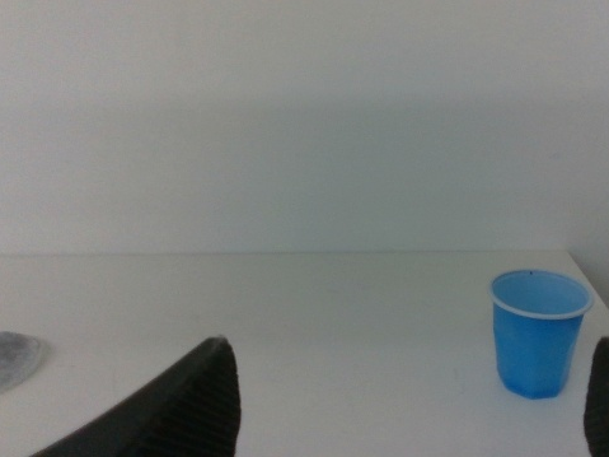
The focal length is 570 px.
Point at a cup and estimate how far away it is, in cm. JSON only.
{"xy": [543, 302], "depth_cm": 42.3}
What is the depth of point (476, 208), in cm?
64.6
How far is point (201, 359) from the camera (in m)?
0.104
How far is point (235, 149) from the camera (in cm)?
61.9
